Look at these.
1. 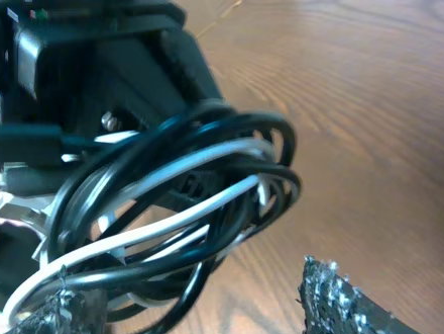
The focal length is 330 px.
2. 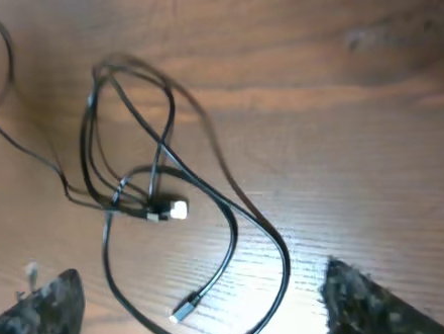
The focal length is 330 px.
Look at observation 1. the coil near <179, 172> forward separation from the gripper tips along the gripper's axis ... 2 cm
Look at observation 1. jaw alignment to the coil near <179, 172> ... left 0 cm / up 3 cm
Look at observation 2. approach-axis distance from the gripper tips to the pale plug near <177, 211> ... 17 cm
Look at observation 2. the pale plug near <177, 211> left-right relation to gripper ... left
